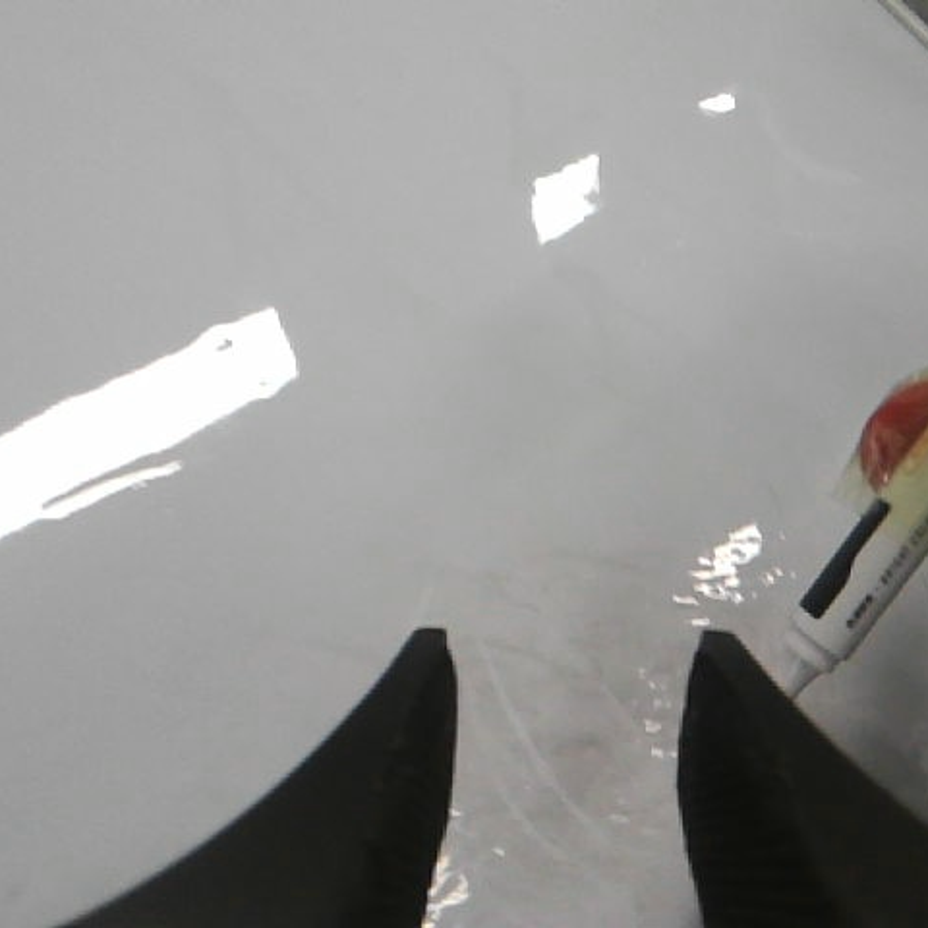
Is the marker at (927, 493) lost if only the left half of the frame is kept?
Yes.

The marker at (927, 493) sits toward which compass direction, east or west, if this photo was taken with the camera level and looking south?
West.

